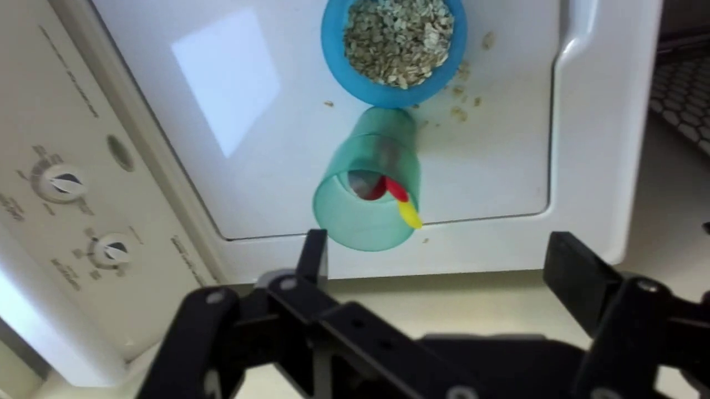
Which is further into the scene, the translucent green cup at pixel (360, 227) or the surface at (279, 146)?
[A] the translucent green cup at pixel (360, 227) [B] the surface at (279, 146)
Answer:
[B]
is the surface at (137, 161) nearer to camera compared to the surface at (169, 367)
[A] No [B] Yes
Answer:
[A]
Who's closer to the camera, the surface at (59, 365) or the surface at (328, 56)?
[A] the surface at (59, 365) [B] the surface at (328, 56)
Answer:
[B]
